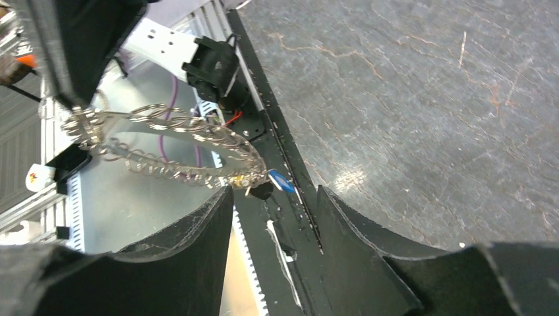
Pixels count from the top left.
> Of pixel (198, 301) and pixel (63, 14), which sits deeper in the scene?
Pixel (63, 14).
> Checking: how far is pixel (503, 170) from my camera right now?
0.385 meters.
> In three-dimensional space, how far apart are pixel (503, 170) and pixel (355, 278)?
0.422 meters.
> Along the viewing direction, how far away is pixel (355, 278)?
0.077 meters.
> For this image, determine the depth of pixel (501, 58).
0.431 meters.
> Measure pixel (63, 14) to pixel (198, 301), straight line.
0.139 meters.
